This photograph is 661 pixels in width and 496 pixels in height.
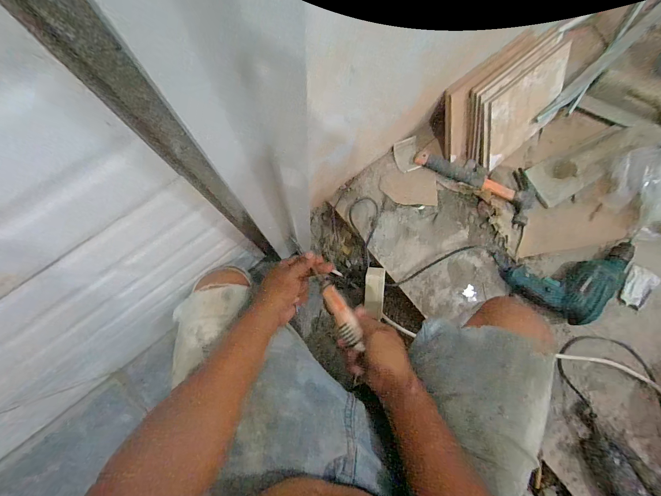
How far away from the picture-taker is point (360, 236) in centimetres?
69.4

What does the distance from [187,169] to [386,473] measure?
0.389 metres

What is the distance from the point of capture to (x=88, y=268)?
0.260 m

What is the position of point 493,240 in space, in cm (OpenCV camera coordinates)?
(38.4, -1.7, 70.7)

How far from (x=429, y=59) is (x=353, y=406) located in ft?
2.124

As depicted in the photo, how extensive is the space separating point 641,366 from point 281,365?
0.808 meters

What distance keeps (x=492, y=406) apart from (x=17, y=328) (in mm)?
488

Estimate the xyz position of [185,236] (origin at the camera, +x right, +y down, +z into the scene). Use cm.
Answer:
(-16.4, -1.3, 34.1)

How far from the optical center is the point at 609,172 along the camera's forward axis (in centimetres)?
69.3

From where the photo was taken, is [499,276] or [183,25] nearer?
[183,25]

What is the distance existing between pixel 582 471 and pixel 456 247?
1.742 feet

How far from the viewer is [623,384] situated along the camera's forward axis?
0.665 metres

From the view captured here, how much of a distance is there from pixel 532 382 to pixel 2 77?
0.501 meters

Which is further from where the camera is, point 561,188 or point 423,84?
point 561,188

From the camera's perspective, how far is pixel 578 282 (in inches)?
26.17

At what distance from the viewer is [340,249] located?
733mm

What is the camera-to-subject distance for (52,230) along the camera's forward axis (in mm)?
199

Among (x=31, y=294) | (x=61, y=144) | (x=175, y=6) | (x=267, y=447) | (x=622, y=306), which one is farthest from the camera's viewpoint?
(x=622, y=306)

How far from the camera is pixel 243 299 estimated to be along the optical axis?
1.516ft

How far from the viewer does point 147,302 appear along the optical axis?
436mm

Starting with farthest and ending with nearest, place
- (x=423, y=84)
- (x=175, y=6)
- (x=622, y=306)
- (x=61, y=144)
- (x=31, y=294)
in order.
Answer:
(x=622, y=306), (x=423, y=84), (x=31, y=294), (x=61, y=144), (x=175, y=6)

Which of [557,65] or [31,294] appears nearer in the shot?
[31,294]

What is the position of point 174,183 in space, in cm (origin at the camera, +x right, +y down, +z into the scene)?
(-12.9, -5.3, 24.9)
